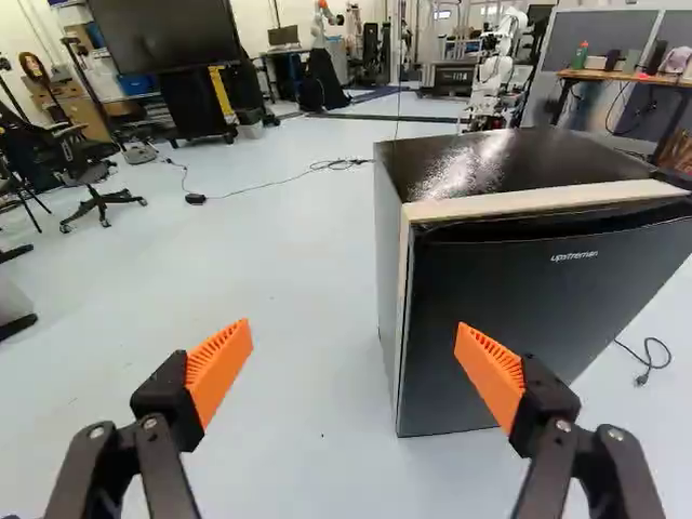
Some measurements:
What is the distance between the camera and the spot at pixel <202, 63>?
10.2 ft.
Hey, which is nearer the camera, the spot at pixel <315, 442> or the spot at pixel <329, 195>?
The spot at pixel <315, 442>.
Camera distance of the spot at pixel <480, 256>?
1.2 ft.
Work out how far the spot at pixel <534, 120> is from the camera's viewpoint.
9.4 ft.
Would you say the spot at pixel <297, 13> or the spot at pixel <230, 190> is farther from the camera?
The spot at pixel <297, 13>.
